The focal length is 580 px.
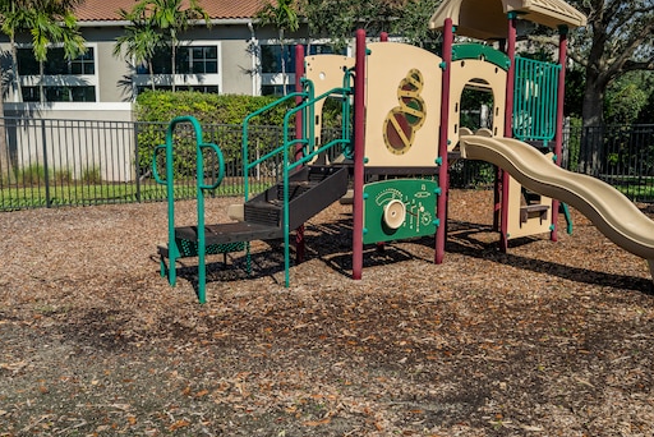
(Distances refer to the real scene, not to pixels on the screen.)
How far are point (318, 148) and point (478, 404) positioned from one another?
3719 millimetres

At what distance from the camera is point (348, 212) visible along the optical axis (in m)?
11.5

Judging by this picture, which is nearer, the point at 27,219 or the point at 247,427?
the point at 247,427

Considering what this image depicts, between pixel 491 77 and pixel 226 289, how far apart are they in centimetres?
414

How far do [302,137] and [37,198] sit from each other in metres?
8.64

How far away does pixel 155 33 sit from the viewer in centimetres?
2251

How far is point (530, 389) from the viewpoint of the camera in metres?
3.30

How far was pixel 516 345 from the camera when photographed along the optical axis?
4.03 meters

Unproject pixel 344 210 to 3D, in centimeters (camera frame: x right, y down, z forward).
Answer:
(36, -17, 1190)

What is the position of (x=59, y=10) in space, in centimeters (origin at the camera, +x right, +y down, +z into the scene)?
(-756, -587, 1644)

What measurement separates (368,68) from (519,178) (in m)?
2.15

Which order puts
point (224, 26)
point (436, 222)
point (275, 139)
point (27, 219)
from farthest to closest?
point (224, 26), point (275, 139), point (27, 219), point (436, 222)

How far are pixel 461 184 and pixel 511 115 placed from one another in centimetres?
657

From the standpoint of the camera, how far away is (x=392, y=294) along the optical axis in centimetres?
539

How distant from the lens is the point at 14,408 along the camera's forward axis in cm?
312

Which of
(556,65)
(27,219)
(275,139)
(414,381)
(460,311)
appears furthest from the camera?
(275,139)

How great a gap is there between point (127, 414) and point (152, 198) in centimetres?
1096

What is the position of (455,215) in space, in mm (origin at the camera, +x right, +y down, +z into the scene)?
(2421, -62, 10871)

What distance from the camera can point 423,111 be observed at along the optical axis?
6285 millimetres

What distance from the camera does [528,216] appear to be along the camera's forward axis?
756 cm

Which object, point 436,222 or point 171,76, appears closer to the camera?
point 436,222

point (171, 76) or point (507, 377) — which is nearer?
point (507, 377)

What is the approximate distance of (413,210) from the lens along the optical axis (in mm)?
6273
